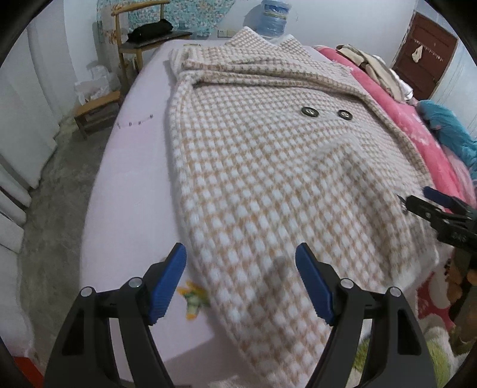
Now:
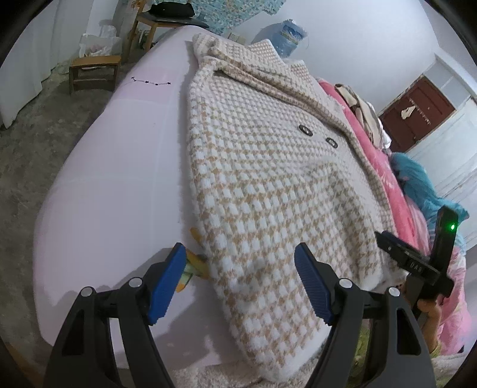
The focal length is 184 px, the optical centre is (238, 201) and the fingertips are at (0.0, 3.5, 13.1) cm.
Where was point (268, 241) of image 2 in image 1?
[269, 265]
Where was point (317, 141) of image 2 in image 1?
[325, 121]
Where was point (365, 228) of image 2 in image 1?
[394, 217]
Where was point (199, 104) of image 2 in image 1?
[179, 132]
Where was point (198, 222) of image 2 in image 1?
[193, 259]
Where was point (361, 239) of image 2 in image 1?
[390, 232]
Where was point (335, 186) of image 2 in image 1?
[351, 172]
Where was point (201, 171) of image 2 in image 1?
[188, 207]
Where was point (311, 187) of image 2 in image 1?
[319, 185]
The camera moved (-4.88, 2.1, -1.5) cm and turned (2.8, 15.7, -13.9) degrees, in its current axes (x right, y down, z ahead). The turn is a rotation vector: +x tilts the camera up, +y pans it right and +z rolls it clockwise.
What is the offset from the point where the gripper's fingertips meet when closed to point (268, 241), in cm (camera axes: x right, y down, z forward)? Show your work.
In image 1: (269, 265)
Lens distortion: small
With the camera's turn undone = (269, 265) rotated by (-2.8, -15.7, 13.9) degrees = (201, 275)
Shift in x = 201 − 268 = -67 px
Pixels from centre = 201 − 238 = -37 px
Depth = (focal length × move right − pixels from centre × move ahead) / shift = (184 × (-4.88) − (-37) × (-1.5)) / (-67) = (-897.92 − 55.5) / (-67) = -953.42 / (-67) = 14.2 cm
Right of the camera = (x − centre x) × depth / focal length = (268 − 238) × 14.2 / 184 = 2.3 cm
Down from the camera = (y − centre y) × depth / focal length = (241 − 201) × 14.2 / 184 = 3.1 cm
Offset = (right, down, depth) − fingertips = (2.3, 3.1, 14.2) − (0.0, 3.5, 13.1) = (2.3, -0.4, 1.1) cm
If I closed now, would that point be between the fingertips? maybe
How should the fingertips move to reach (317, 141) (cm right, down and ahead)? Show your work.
In image 1: (325, 121)
Lens distortion: too large to triangulate
Depth by eye ≈ 27.3 cm
Right of the camera ≈ 13.1 cm
Down from the camera ≈ -9.8 cm
Offset = (right, down, depth) − fingertips = (13.1, -9.8, 27.3) − (0.0, 3.5, 13.1) = (13.1, -13.3, 14.2) cm
If I closed now, would that point be between the fingertips? no
